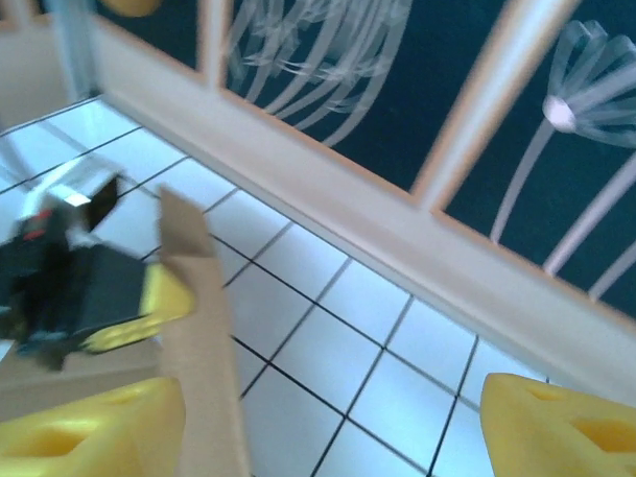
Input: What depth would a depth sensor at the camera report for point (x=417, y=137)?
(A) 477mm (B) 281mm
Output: (A)
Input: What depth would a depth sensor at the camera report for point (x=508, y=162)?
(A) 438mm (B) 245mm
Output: (A)
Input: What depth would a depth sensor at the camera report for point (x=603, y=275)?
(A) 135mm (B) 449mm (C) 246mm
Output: (B)
